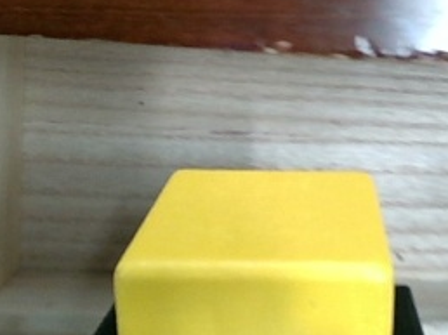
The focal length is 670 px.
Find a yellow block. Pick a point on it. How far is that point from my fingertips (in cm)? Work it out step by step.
Where the fingertips would meet: pixel (272, 321), depth: about 16.4 cm
Yellow block: pixel (256, 273), depth: about 11.6 cm
Ahead = object depth - fingertip depth = 11.6 - 16.4 = -4.8 cm
Right of the fingertips: about 0.0 cm
Down from the fingertips: about -2.6 cm
Distance = sqrt(ahead^2 + right^2 + down^2) = sqrt((-4.8)^2 + 0.0^2 + (-2.6)^2) = 5.5 cm
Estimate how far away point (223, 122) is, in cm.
25.4
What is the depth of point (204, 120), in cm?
25.3
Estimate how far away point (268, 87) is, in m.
0.254
